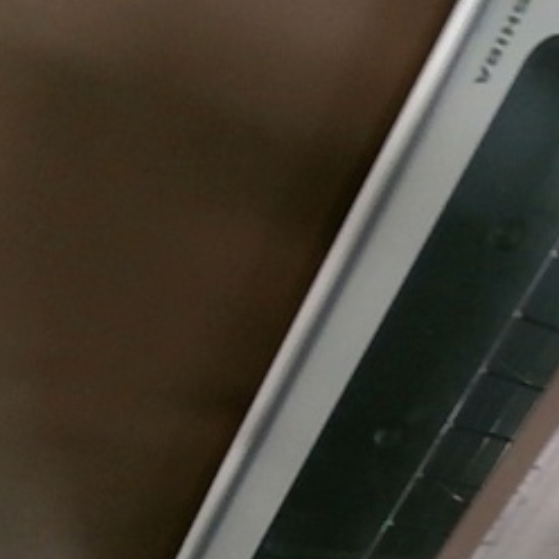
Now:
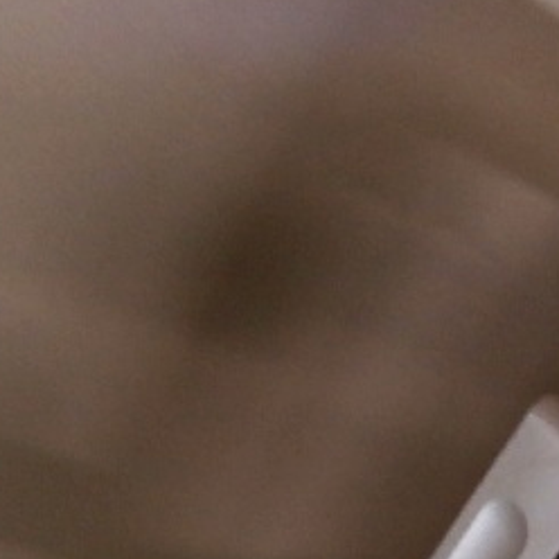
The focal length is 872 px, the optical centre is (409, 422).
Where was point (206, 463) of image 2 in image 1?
out of view
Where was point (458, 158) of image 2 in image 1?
out of view
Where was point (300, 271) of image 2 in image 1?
out of view
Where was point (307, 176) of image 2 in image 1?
out of view
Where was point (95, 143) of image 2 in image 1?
out of view
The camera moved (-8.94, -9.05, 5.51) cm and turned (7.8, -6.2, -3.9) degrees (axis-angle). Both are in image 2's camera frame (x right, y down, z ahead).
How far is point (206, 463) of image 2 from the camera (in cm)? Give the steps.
Match in image 1: out of view, so can't triangulate
Estimated depth ≈ 20.9 cm
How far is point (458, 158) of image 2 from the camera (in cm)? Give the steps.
Match in image 1: out of view, so can't triangulate
Estimated depth ≈ 19.2 cm
